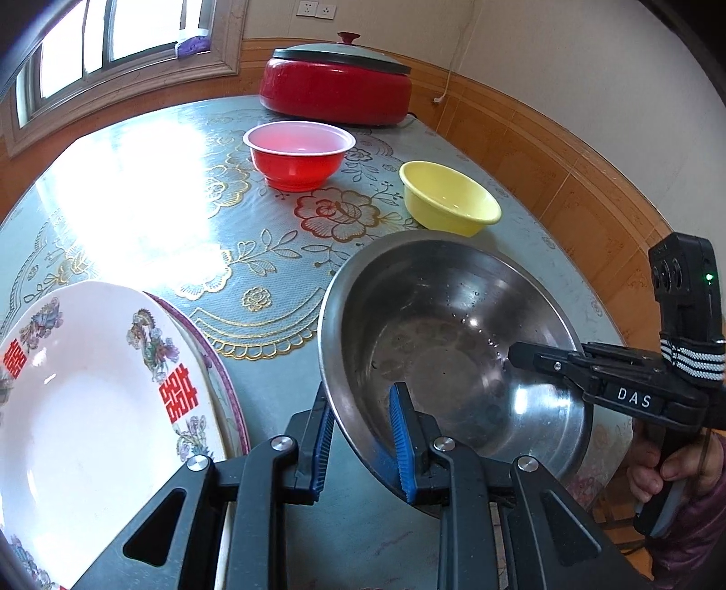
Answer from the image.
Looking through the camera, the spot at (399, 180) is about 33.9 centimetres away.
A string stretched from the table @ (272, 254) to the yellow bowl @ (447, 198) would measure 22.4 centimetres.
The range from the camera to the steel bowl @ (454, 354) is 18.7 centimetres.
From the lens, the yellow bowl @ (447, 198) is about 31.1 centimetres away.
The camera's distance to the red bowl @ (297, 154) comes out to 21.6 centimetres.
